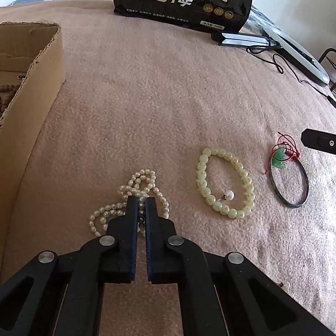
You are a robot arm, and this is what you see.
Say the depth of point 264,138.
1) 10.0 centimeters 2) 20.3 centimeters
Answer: 2) 20.3 centimeters
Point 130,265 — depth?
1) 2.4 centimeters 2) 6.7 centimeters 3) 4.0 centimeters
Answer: 2) 6.7 centimeters
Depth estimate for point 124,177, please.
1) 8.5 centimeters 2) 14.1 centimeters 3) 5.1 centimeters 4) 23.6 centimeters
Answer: 2) 14.1 centimeters
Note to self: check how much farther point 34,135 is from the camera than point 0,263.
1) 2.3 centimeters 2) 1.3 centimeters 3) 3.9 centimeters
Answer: 3) 3.9 centimeters
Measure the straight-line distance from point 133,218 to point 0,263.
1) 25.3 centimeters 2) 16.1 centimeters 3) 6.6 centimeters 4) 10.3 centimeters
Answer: 4) 10.3 centimeters
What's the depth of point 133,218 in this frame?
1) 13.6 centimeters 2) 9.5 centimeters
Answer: 2) 9.5 centimeters
